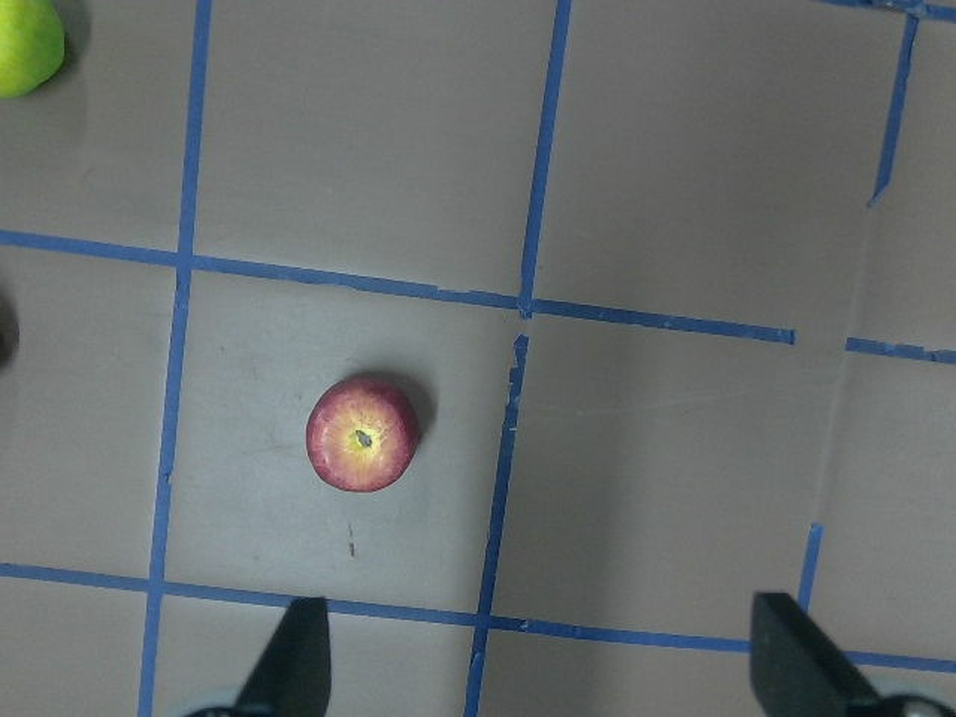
If image x increased to the left instead, would the x of the lime-green apple @ (32,29) minus the x of the red apple @ (363,424) be positive or negative?
positive
If this image were rotated a full 360 degrees, on which side of the red apple @ (363,424) would the lime-green apple @ (32,29) be, left or right?
left
